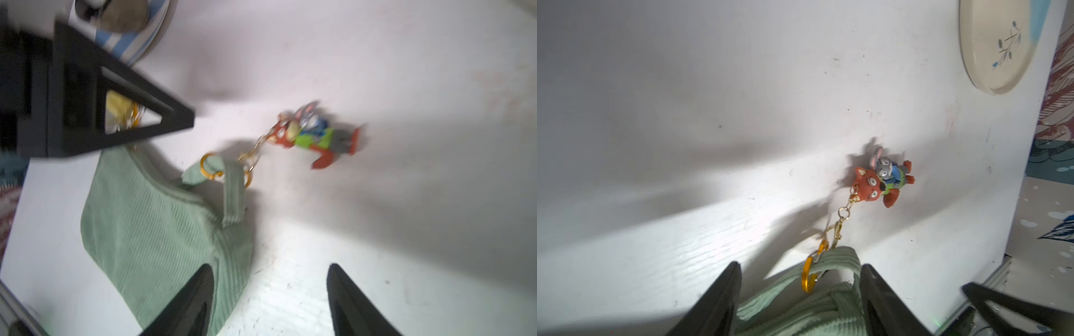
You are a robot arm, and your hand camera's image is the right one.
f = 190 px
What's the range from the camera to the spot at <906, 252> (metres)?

0.243 metres.

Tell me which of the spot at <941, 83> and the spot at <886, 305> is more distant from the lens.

The spot at <941, 83>.

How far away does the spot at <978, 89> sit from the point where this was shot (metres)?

0.245 metres.

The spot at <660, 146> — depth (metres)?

0.101 metres.

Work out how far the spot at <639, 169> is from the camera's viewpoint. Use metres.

0.099 metres.

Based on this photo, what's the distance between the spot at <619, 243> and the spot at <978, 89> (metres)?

0.382 metres.

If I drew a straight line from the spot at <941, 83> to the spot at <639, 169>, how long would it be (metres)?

0.274 metres.

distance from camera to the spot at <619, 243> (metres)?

0.101 metres.

